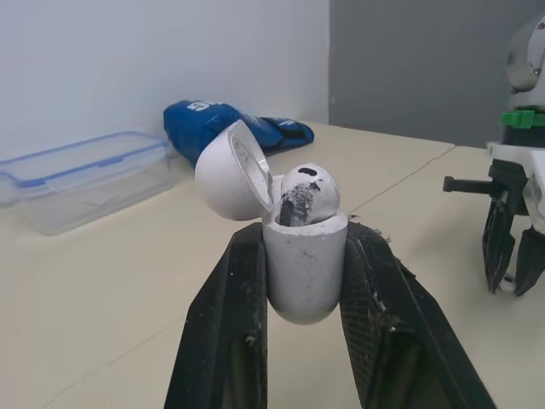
Prompt: Depth ordering question: the spot at (93,139) in front of the white earbud case at (304,258) relative to the camera?
[1] No [2] Yes
Response: [1] No

Prompt: Which is farther out, the spot at (77,378) or the spot at (31,243)?
[1] the spot at (77,378) [2] the spot at (31,243)
Response: [2] the spot at (31,243)

Prompt: Roughly how much farther back than the spot at (322,218) is the spot at (142,188)?
[1] 25.1 inches [2] 16.5 inches
Response: [2] 16.5 inches

